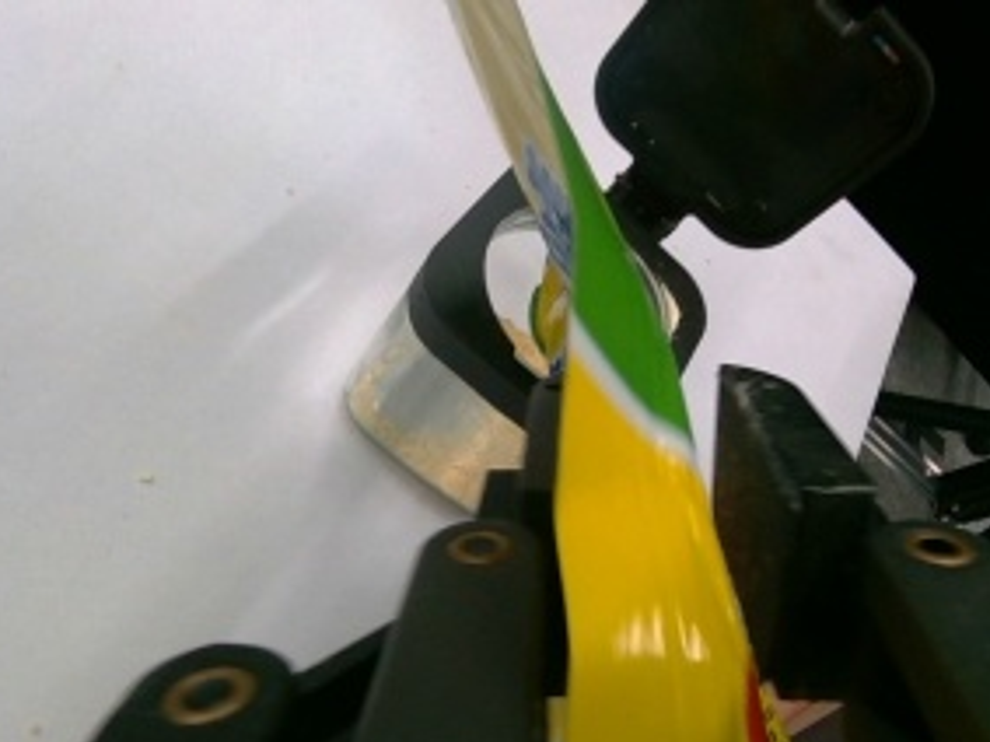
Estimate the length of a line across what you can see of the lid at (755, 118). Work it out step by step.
Real size ≈ 8.4 cm
Endpoints: (615, 140), (933, 91)
Size in pixels = sqrt((933 - 615)^2 + (140 - 91)^2) = 322 px
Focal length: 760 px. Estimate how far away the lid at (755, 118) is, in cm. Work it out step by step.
Distance = focal length * real size / size in pixels = 760 * 8.4 / 322 = 19.8 cm
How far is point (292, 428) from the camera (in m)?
0.236
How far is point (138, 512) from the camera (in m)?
0.207
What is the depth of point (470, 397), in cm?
21.3
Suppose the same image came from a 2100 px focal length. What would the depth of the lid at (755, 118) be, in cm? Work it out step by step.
Distance = focal length * real size / size in pixels = 2100 * 8.4 / 322 = 54.8 cm
